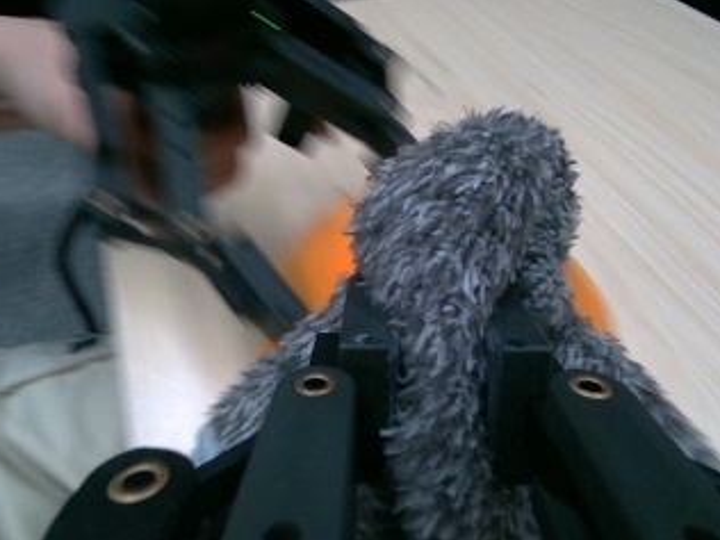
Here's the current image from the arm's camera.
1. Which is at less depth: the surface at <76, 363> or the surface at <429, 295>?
It looks like the surface at <429, 295> is nearer.
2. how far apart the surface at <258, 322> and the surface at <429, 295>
Roughly 0.078 metres in a straight line.
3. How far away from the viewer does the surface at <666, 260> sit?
It's roughly 0.288 metres from the lens.
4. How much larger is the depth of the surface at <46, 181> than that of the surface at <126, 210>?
1.255 metres.
